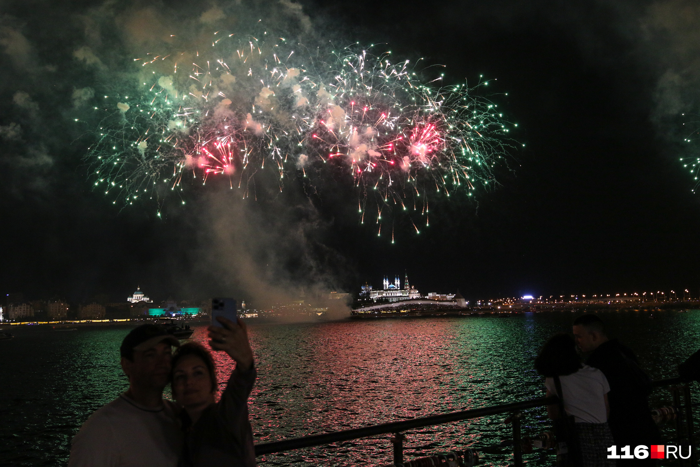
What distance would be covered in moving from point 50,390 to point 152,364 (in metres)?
31.5

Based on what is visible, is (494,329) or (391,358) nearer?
(391,358)

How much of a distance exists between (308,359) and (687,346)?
1269 inches

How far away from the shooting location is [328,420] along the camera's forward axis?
18.0 meters

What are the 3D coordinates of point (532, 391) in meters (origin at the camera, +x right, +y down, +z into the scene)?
(8.37, 7.27, 22.28)

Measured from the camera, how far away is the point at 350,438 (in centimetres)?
272

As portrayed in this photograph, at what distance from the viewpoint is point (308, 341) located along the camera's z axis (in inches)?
2451

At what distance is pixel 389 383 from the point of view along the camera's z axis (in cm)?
2564

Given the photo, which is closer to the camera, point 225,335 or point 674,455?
point 225,335

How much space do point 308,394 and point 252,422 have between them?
5.65m

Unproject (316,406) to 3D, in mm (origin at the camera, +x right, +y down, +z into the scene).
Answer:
(-1416, 7320, 20500)

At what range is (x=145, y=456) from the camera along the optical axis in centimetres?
209

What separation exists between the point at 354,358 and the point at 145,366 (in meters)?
37.6

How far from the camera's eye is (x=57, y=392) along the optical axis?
27.1m

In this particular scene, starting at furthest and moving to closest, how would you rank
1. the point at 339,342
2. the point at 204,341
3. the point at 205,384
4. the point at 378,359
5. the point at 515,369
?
the point at 204,341 > the point at 339,342 > the point at 378,359 > the point at 515,369 > the point at 205,384

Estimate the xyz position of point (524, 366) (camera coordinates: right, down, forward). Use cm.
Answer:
(1117, 852, 3109)

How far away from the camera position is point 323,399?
2216 centimetres

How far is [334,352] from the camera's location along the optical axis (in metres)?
44.5

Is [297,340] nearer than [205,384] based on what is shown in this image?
No

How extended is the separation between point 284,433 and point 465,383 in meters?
11.9

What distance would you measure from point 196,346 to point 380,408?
18.4 m

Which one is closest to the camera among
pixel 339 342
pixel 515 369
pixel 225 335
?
pixel 225 335

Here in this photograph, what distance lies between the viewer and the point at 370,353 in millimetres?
42312
